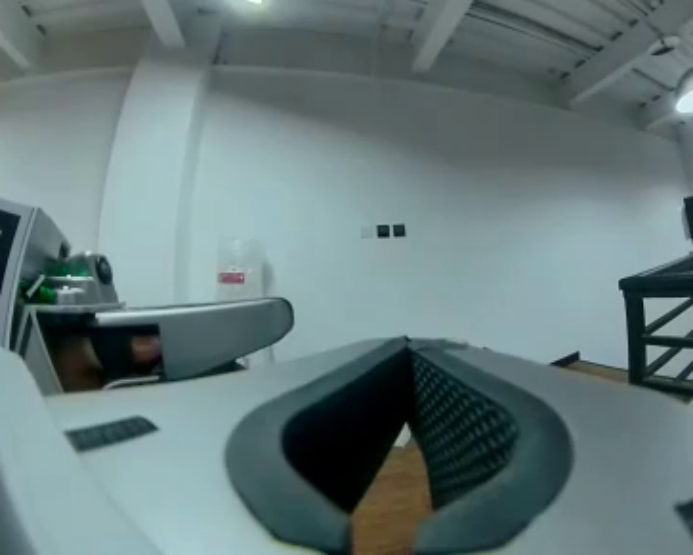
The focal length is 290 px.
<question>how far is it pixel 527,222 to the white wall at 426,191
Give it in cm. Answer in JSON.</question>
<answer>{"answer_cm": 96}</answer>
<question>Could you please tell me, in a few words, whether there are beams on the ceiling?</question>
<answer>Yes, there are beams.</answer>
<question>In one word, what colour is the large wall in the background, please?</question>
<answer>White</answer>
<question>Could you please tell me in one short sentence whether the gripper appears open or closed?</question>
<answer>The gripper's jaws appear to be closed at the tips.</answer>
